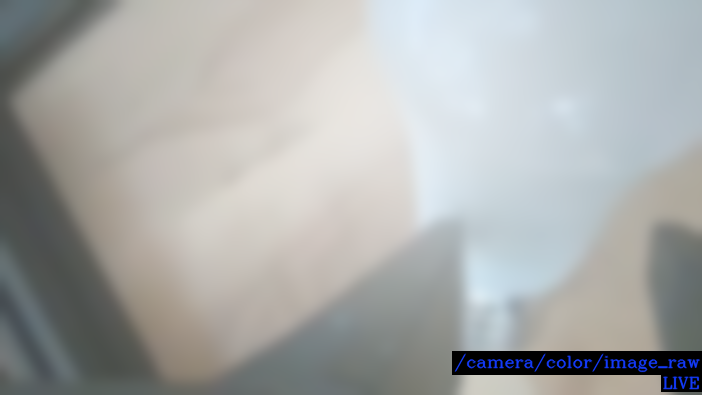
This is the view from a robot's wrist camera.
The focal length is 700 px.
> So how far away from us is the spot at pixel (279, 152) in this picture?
About 6.2 in
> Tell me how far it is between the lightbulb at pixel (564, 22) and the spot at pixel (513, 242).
About 1.6 in
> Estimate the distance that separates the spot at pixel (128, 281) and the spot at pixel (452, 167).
About 4.6 in
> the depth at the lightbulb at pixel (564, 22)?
About 3.4 in
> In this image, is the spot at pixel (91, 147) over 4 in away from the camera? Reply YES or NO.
YES
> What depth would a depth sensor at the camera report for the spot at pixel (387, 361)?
About 2.6 in
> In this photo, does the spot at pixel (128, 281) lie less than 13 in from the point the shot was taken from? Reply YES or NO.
YES
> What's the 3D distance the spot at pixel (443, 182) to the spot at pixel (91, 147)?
About 4.3 in
